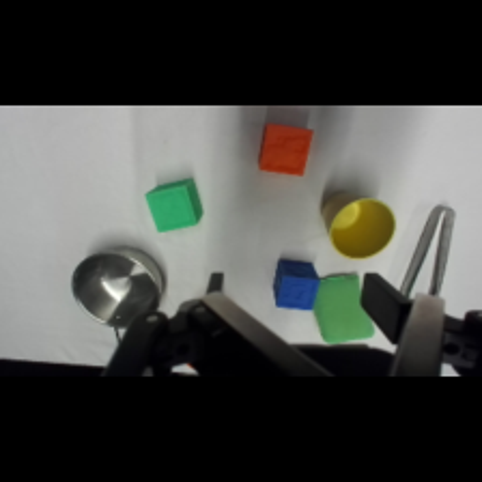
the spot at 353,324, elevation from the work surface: 5.9 cm
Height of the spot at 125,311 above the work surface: 2.5 cm
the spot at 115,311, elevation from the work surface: 2.8 cm
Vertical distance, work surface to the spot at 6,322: 0.0 cm
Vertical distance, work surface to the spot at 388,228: 7.0 cm
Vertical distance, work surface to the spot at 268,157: 4.7 cm
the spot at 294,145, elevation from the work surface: 5.0 cm
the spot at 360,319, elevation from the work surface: 5.5 cm
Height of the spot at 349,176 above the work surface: 0.0 cm
